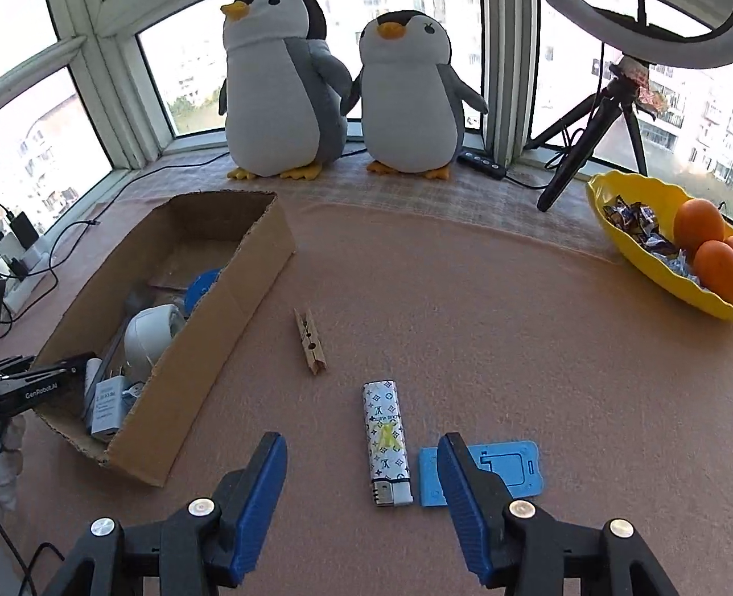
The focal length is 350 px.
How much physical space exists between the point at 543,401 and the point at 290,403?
0.176 metres

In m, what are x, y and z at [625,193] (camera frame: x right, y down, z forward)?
(0.310, -0.139, 0.328)

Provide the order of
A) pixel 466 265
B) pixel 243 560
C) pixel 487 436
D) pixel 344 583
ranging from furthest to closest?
1. pixel 466 265
2. pixel 487 436
3. pixel 344 583
4. pixel 243 560

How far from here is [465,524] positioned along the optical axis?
0.072 meters

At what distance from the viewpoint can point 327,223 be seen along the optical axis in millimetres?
367

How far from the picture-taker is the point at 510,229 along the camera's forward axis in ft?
1.115

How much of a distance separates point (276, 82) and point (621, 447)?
501mm

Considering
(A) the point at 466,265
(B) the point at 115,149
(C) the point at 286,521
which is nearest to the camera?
(C) the point at 286,521

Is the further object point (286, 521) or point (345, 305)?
point (345, 305)

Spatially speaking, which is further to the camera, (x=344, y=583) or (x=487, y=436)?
(x=487, y=436)

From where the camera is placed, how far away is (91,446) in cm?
17.7

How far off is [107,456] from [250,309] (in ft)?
0.535

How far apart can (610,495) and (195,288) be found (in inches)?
14.44

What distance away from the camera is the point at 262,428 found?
221mm

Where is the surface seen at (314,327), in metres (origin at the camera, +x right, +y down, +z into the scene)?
(-0.039, 0.022, 0.264)

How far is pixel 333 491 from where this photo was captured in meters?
0.188

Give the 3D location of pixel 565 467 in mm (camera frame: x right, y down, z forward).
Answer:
(129, 103, 179)

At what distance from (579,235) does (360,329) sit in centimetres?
26.3

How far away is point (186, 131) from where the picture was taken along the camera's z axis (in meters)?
0.639

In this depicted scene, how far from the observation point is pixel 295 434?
216 mm

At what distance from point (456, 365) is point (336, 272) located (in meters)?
0.136

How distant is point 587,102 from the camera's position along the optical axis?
0.984ft
